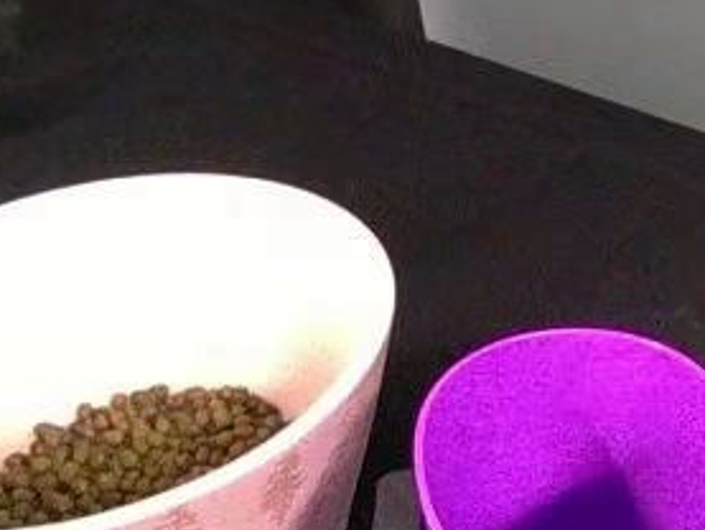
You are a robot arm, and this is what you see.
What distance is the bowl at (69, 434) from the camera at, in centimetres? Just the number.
29.4

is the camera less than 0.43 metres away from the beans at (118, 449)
Yep.

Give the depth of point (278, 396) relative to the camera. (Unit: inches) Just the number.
11.7

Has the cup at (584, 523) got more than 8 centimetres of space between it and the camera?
Yep.

